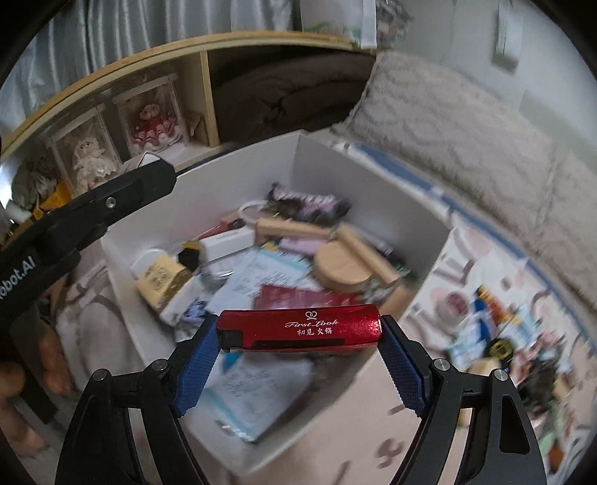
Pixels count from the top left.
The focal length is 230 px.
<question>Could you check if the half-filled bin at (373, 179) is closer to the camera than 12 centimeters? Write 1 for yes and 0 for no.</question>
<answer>0</answer>
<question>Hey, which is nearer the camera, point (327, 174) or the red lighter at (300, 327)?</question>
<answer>red lighter at (300, 327)</answer>
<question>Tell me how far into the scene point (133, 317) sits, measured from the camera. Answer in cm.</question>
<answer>14.0</answer>
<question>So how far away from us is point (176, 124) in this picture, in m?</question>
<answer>0.441</answer>
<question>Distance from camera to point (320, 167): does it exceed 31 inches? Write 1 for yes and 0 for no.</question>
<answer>0</answer>
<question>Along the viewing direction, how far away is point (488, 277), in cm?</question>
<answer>30.3</answer>
